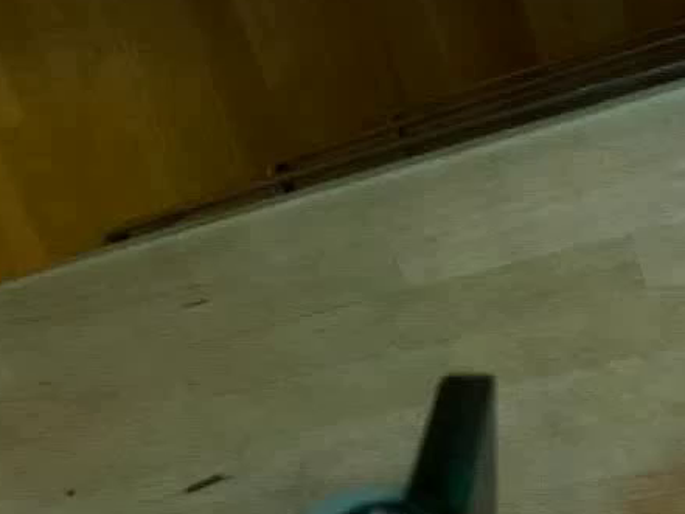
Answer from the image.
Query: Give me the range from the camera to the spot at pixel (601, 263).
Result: Roughly 407 millimeters from the viewpoint.
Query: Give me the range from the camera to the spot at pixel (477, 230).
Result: Roughly 424 millimeters from the viewpoint.
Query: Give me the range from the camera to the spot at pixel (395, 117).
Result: Roughly 1427 millimeters from the viewpoint.
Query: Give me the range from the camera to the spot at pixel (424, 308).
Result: Roughly 442 millimeters from the viewpoint.
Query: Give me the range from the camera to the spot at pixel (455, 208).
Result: Roughly 425 millimeters from the viewpoint.
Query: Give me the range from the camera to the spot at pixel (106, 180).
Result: Roughly 1633 millimeters from the viewpoint.
